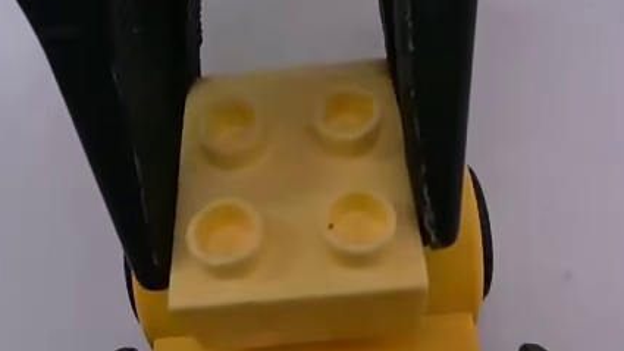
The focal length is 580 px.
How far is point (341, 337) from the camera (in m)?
0.085
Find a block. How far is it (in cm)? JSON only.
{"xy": [298, 248], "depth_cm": 7.9}
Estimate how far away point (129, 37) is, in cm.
6.9
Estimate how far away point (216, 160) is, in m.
0.086
